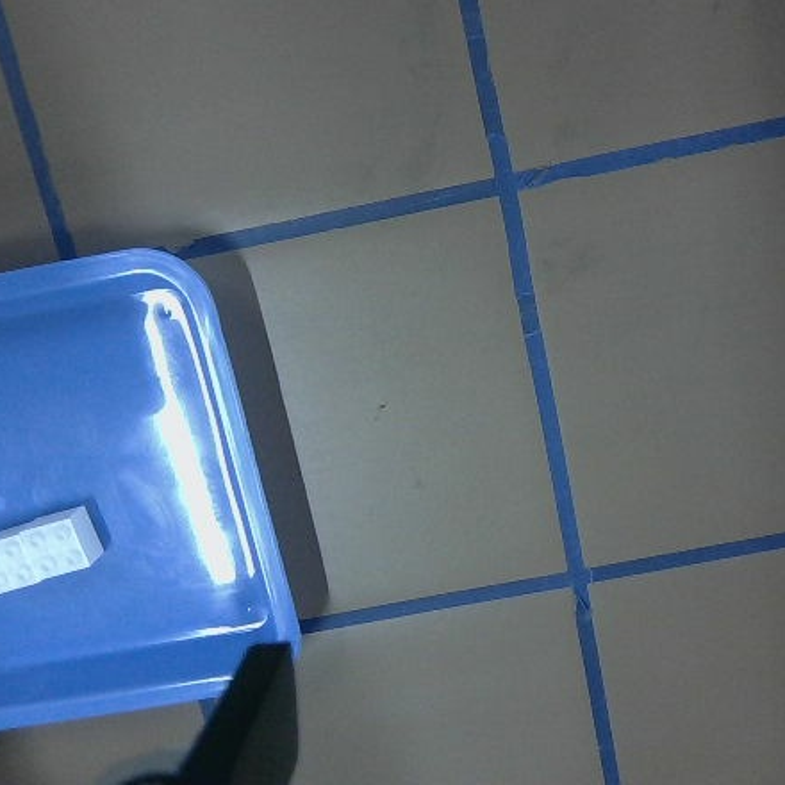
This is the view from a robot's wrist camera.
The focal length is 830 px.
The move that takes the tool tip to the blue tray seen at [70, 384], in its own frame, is 249 millimeters left, 7 millimeters up and 319 millimeters forward.
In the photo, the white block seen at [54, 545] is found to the left of the gripper.
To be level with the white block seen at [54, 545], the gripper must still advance 310 millimeters.
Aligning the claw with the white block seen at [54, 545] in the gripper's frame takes 259 millimeters left and 86 millimeters down.
